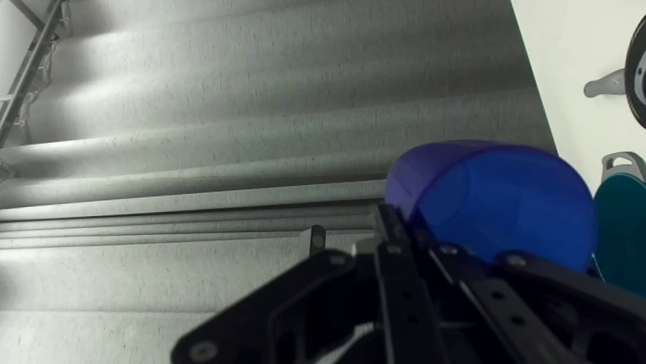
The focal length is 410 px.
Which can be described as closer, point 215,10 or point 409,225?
point 409,225

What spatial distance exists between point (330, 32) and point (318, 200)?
2.206 feet

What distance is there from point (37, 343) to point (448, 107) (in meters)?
1.44

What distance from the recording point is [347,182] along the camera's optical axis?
1248 millimetres

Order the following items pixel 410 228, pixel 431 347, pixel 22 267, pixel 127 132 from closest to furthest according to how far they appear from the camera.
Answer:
pixel 431 347, pixel 410 228, pixel 22 267, pixel 127 132

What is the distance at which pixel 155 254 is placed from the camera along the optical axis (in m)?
1.21

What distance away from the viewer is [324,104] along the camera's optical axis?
1424 mm

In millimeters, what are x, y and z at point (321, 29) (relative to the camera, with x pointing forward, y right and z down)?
(1510, -5, -568)

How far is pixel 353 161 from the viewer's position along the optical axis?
4.124 ft

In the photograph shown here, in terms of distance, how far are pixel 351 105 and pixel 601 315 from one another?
1.34 m

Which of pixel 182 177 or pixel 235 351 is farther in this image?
pixel 182 177

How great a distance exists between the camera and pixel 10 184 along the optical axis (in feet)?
5.04

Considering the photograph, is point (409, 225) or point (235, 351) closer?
point (235, 351)

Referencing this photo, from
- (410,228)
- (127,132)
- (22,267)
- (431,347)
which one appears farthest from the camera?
(127,132)

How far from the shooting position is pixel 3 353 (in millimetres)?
1252

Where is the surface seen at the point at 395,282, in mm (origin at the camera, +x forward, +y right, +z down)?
(103, 18, 25)

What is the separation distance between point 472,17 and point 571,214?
1.45 m

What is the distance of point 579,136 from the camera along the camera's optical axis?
23.52 inches

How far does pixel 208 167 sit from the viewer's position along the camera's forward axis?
4.497 feet

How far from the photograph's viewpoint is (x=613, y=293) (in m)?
0.10

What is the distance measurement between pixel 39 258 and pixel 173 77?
761mm

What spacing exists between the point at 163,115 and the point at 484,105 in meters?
1.12

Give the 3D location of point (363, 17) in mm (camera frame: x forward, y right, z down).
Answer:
(1494, 149, -606)
